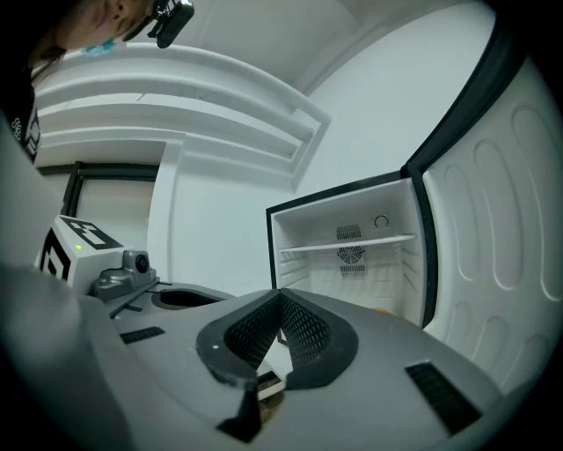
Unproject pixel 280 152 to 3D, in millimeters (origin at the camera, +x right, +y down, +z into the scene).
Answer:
(-7, -750, 1287)

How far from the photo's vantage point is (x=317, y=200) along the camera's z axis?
0.36 meters

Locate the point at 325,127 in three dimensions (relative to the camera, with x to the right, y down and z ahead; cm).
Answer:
(38.2, -84.5, 97.2)

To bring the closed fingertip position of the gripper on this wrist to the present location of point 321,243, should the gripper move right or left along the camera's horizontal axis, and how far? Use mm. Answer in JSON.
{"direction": "right", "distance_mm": 182}

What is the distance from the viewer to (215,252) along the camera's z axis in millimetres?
818

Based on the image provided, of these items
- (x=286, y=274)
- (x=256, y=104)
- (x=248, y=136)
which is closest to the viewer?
(x=286, y=274)

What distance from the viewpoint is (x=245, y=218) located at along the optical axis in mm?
995

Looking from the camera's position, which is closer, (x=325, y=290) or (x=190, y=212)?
(x=325, y=290)

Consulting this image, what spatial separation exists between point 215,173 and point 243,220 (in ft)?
1.36

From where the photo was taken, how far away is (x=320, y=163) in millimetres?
1009

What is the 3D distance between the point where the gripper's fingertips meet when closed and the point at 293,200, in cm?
32.5

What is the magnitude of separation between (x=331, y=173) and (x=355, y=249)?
68.6 centimetres

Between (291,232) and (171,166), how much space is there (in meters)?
0.90

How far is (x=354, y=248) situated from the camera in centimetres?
46.9

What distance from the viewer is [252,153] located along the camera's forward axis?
1121mm

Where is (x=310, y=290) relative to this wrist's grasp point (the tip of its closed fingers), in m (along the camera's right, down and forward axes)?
(0.137, 0.238, 0.445)

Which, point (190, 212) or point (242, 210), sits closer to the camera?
point (190, 212)

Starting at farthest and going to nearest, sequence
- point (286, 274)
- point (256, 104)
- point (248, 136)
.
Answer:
1. point (248, 136)
2. point (256, 104)
3. point (286, 274)

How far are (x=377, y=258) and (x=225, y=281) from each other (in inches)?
33.90

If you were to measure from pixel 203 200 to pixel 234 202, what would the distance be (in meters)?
0.22

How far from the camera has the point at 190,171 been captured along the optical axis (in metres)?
0.80

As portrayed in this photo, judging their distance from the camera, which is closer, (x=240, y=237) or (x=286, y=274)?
(x=286, y=274)

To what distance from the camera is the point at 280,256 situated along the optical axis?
42.8cm

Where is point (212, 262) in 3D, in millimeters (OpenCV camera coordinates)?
(-442, 246, 789)

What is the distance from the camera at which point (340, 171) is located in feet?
2.90

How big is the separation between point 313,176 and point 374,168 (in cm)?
48.0

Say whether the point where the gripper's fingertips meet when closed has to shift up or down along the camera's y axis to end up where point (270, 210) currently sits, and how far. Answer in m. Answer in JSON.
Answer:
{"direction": "up", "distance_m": 0.103}
